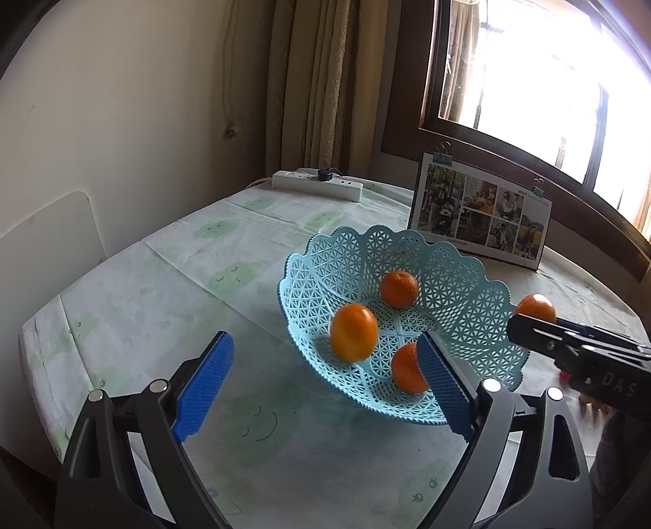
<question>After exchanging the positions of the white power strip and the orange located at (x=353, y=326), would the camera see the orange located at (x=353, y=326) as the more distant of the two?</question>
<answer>yes</answer>
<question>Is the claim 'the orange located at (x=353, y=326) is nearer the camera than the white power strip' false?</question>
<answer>no</answer>
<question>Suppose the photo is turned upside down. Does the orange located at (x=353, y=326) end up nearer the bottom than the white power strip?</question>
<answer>no</answer>
